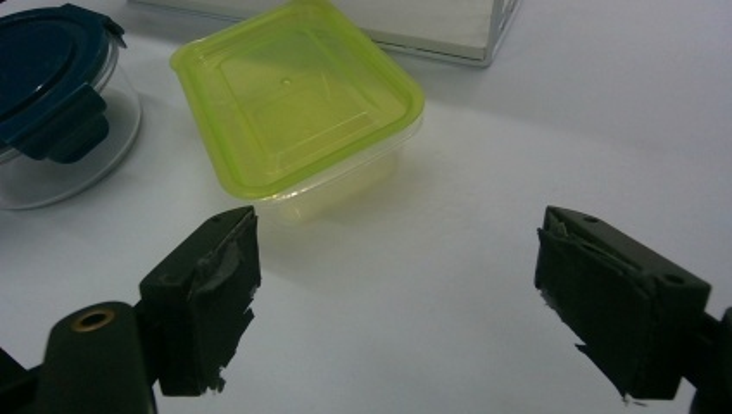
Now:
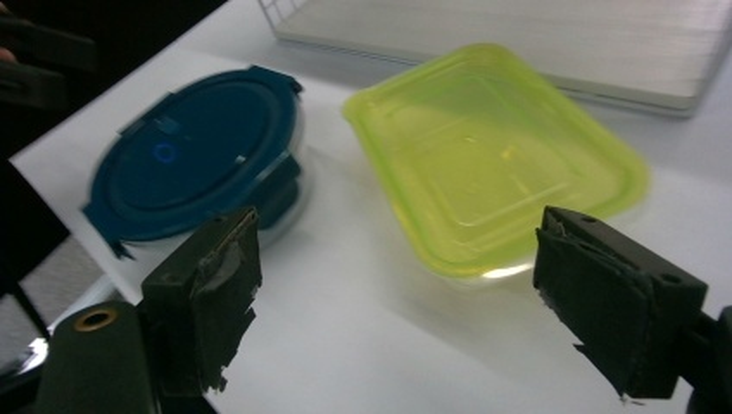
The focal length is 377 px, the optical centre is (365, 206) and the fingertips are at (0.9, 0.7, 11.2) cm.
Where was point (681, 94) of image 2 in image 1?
[478, 45]
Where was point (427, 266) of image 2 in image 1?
[231, 193]
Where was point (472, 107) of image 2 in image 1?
[294, 56]
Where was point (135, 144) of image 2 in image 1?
out of view
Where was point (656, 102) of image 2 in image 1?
[461, 54]
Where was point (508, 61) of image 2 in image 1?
[330, 14]
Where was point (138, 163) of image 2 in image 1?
out of view
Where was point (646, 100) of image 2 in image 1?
[454, 52]
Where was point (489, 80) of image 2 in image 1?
[313, 31]
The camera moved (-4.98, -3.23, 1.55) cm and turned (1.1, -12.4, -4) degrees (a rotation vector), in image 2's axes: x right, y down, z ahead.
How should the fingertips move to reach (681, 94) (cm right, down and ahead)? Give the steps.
Match in image 1: (478, 45)
Lens distortion: small
With the camera's turn undone = (478, 45) rotated by (-1.1, 12.4, 4) degrees = (586, 50)
Disparity in x = 586 - 681 = -95 px
Pixels from centre = 586 - 365 = 221 px
Depth = (focal length · move right - pixels from centre · move ahead) / disparity = (377 · (-4.98) - 221 · 1.55) / (-95) = (-1877.46 - 342.55) / (-95) = -2220.01 / (-95) = 23.4 cm
Right of the camera ≈ 19.8 cm
Down from the camera ≈ -7.1 cm
Offset = (right, down, depth) - fingertips = (19.8, -7.1, 23.4) - (0.9, 0.7, 11.2) = (18.9, -7.8, 12.2) cm
Between the fingers? no
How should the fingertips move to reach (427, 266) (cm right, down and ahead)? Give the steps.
Match in image 1: (231, 193)
Lens distortion: small
With the camera's turn undone = (231, 193) rotated by (-1.1, 12.4, 4) degrees = (318, 195)
Disparity in x = 318 - 427 = -109 px
Pixels from centre = 318 - 365 = -47 px
Depth = (focal length · move right - pixels from centre · move ahead) / disparity = (377 · (-4.98) - (-47) · 1.55) / (-109) = (-1877.46 - (-72.85)) / (-109) = -1804.61 / (-109) = 16.6 cm
Right of the camera = (x - centre x) · depth / focal length = (427 - 365) · 16.6 / 377 = 2.7 cm
Down from the camera = (y - centre y) · depth / focal length = (266 - 206) · 16.6 / 377 = 2.6 cm
Offset = (right, down, depth) - fingertips = (2.7, 2.6, 16.6) - (0.9, 0.7, 11.2) = (1.8, 1.9, 5.4) cm
Between the fingers? no
